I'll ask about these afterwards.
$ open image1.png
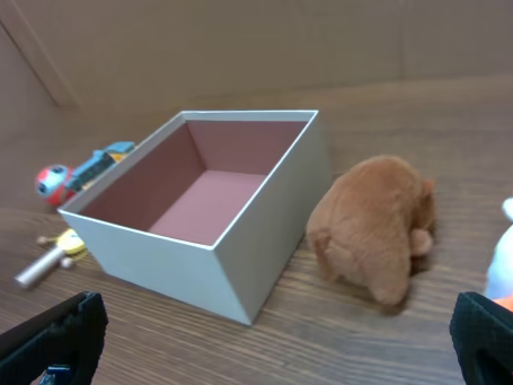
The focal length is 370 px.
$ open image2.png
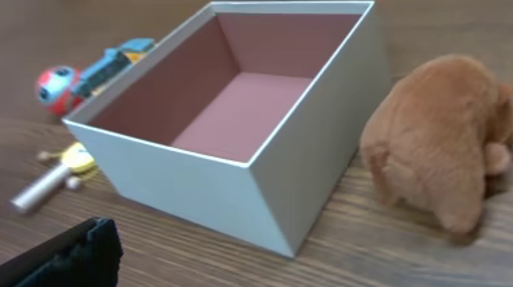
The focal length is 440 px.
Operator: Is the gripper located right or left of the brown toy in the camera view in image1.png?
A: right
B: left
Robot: B
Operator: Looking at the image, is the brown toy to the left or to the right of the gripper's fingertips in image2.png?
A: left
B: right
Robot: B
